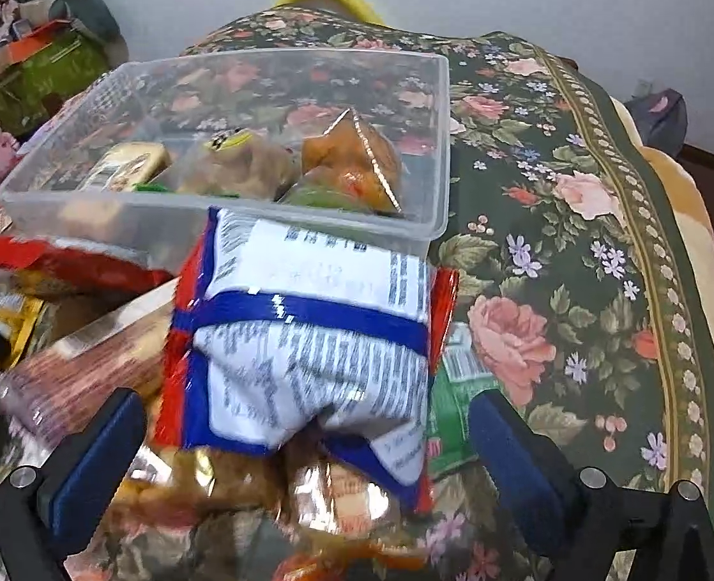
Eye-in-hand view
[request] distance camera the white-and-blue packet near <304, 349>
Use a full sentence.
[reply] From the viewpoint of this photo, the white-and-blue packet near <304, 349> is 3.9 inches away.
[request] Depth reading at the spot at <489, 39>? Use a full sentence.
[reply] The z-distance from the camera to the spot at <489, 39> is 18.3 inches.
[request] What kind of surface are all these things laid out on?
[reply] A dark green floral cloth
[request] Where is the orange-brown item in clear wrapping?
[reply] It is inside the clear plastic bin.
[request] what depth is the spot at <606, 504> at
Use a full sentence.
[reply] From the viewpoint of this photo, the spot at <606, 504> is 2.3 inches away.
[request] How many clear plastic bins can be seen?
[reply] There is one clear plastic bin.
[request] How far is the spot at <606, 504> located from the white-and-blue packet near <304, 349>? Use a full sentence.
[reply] distance from the spot at <606, 504> to the white-and-blue packet near <304, 349> is roughly 3.2 inches
